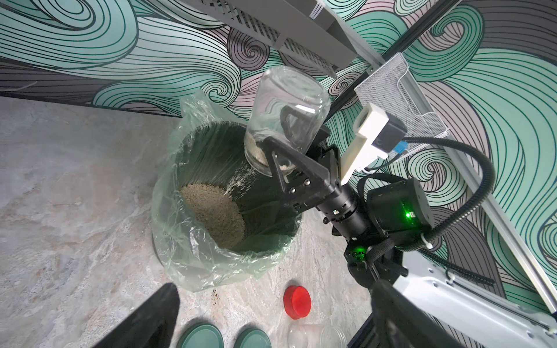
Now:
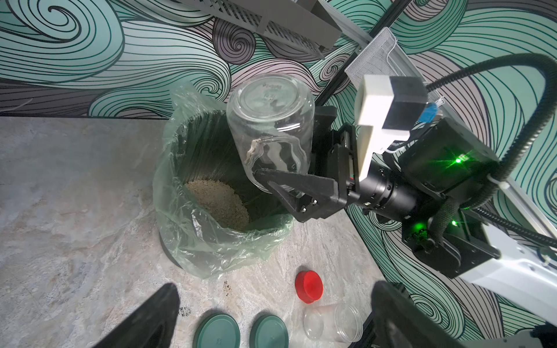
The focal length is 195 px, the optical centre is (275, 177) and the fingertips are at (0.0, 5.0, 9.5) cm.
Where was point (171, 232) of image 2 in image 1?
[166, 242]
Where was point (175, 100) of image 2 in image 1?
[184, 108]
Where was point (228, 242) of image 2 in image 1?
[224, 263]
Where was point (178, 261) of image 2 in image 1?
[170, 273]
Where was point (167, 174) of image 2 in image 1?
[168, 185]
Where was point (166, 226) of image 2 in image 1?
[162, 236]
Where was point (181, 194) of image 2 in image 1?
[181, 209]
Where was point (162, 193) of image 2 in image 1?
[162, 204]
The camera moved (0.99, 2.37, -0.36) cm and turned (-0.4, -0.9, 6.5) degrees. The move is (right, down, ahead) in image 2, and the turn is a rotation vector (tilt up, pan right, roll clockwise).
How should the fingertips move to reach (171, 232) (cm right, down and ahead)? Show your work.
Match in image 1: (166, 242)
Lens distortion: small
With the camera's turn undone = (166, 242) rotated by (0.4, 0.9, -6.5) degrees = (178, 252)
Parallax in y = 252 - 232 = 20 px
Pixels from centre = 252 - 177 = 75 px
Depth = (focal length * move down - pixels from centre * move ahead) / parallax = (195 * 2.37 - 75 * (-0.36)) / 20 = (462.15 - (-27)) / 20 = 489.15 / 20 = 24.5 cm
Right of the camera ≈ -13.0 cm
Down from the camera ≈ 6.4 cm
From the fingertips = (right, down, depth) - fingertips = (-13.0, 6.4, 24.5) - (0.0, 5.0, 9.5) = (-13.0, 1.4, 15.0) cm
Between the fingers? no
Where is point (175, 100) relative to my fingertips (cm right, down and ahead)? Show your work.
Match in image 1: (184, 108)
Lens distortion: small, but non-square pixels can throw off triangulation
Depth ≈ 27.1 cm
Right of the camera ≈ -13.8 cm
Down from the camera ≈ -10.0 cm
From the fingertips = (right, down, depth) - fingertips = (-13.8, -10.0, 27.1) - (0.0, 5.0, 9.5) = (-13.8, -15.0, 17.6) cm
Between the fingers? no
